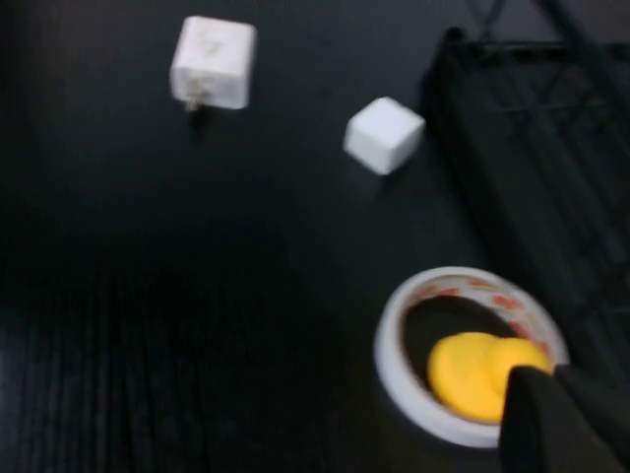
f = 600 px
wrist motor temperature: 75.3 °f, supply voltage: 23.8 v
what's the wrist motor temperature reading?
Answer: the wrist motor temperature is 75.3 °f.
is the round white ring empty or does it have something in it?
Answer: has something in it
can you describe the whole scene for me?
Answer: it's a dim, slightly blurry view of a dark surface with two white cube-like objects toward the top. at the lower right there's a round white item with reddish markings on its inner side and a bright yellow rounded object in it. a black rack or basket-like frame runs along the right side, and a dark shape pokes in at the bottom right corner.
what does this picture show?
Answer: a dark surface with two small white blocks, a white ring-shaped item with a rounded yellow object in it, and a black rack-like thing at the side.
Please identify which of the spot at (580, 123) and the point at (472, 373) is nearest the camera.
Answer: the point at (472, 373)
